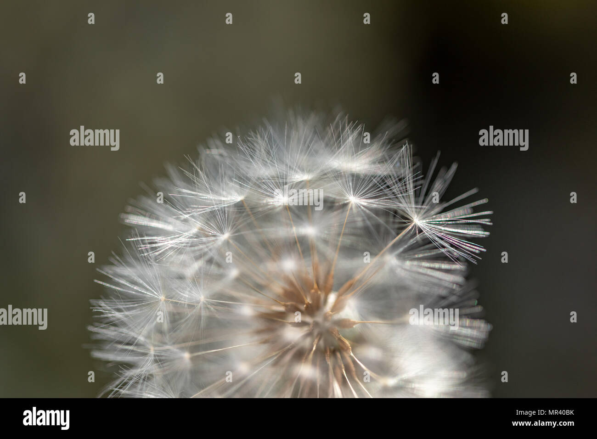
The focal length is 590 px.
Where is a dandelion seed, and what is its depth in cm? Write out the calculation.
Location: (293, 274)
Edge pixels: (93, 304), (481, 250)
Size in pixels = sqrt((481 - 93)^2 + (304 - 250)^2) = 392 px
True size ≈ 3.9 cm
Distance = focal length * true size / size in pixels = 590 * 3.9 / 392 = 5.9 cm
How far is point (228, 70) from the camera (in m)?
0.077
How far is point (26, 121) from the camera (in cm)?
7.8
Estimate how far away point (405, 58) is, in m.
0.076
